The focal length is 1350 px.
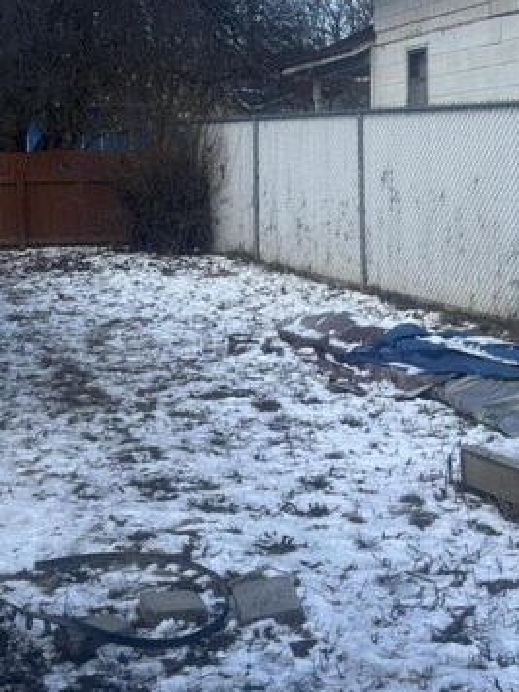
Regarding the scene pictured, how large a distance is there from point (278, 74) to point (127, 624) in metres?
19.7

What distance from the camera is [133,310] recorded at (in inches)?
551

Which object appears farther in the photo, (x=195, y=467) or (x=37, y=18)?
(x=37, y=18)

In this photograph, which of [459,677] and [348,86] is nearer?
[459,677]

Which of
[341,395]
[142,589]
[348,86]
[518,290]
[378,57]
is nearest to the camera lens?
[142,589]

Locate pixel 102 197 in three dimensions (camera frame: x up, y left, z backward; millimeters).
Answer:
(2425, 2569, -21752)

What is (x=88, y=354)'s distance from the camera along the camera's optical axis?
37.0 feet

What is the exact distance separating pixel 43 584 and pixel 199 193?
14.3 meters

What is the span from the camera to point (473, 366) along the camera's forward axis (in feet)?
30.1

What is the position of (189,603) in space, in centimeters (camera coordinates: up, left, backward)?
(-99, 27, -528)

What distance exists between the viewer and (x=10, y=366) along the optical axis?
1082 cm

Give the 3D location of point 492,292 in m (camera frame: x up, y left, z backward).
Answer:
(0.47, -2.03, -11.87)

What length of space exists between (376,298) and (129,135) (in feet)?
25.4

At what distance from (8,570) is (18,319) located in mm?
7912

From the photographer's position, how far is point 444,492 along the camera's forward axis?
22.4 feet

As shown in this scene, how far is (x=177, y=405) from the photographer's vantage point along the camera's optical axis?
9128 millimetres

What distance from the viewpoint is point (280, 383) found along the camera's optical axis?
9.73 m

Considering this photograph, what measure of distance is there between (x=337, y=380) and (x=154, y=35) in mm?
13296

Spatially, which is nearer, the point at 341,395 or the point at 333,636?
the point at 333,636

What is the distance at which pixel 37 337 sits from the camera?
40.5 feet

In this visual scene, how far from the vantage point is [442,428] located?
829 centimetres

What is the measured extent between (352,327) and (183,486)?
13.2ft

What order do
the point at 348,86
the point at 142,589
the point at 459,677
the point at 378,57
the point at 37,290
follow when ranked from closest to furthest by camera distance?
the point at 459,677 → the point at 142,589 → the point at 37,290 → the point at 378,57 → the point at 348,86
